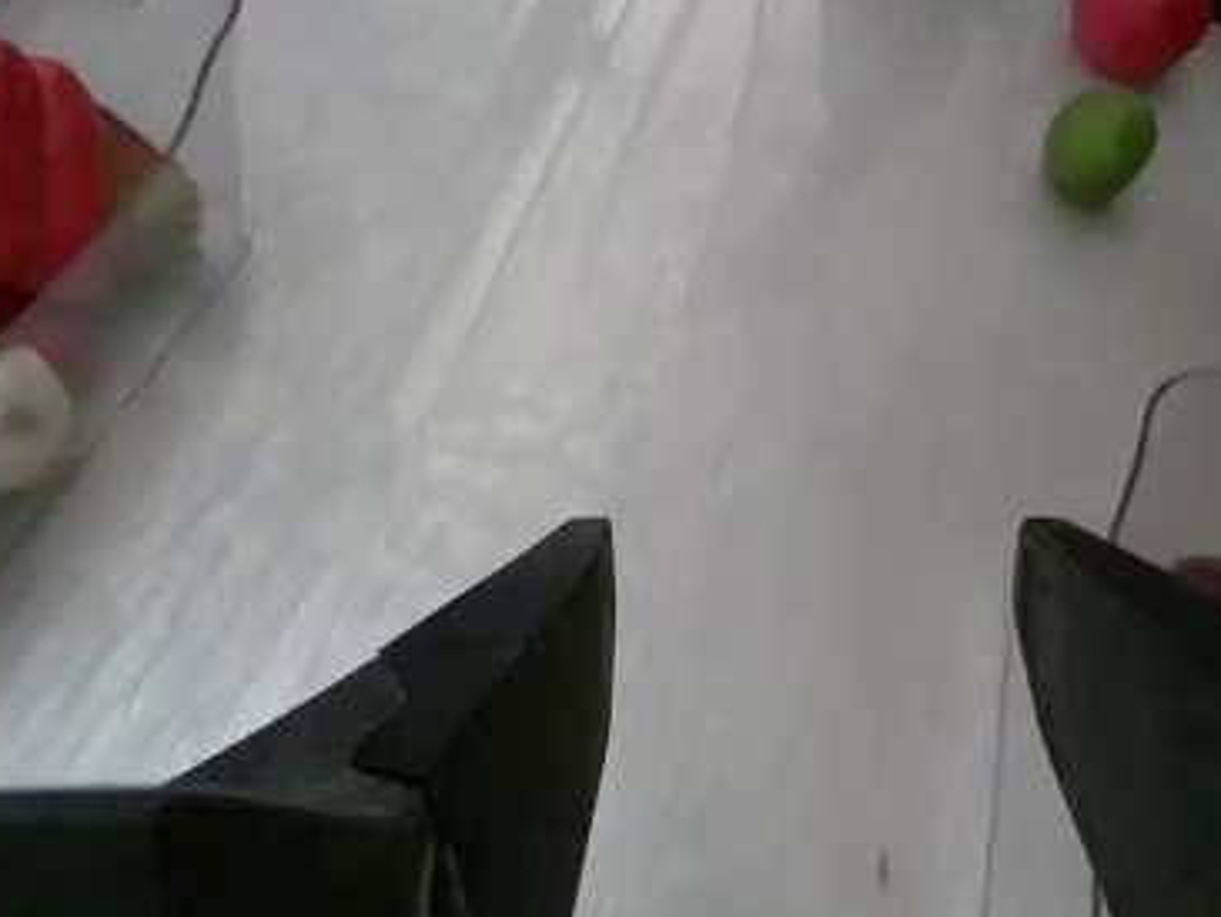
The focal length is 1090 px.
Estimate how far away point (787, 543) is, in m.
0.386
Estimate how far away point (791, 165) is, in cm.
47.9
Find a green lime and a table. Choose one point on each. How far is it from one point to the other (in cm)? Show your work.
Green lime: at (1098, 145), depth ≈ 47.7 cm
Table: at (774, 276), depth ≈ 44.5 cm
Offset across the image ≈ 15.7 cm
Depth offset = 47.7 − 44.5 = 3.2 cm
Straight-line distance = √(offset across the image² + depth offset²) = √(15.7² + 3.2²) = 16.0 cm
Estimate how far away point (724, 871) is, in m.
0.326
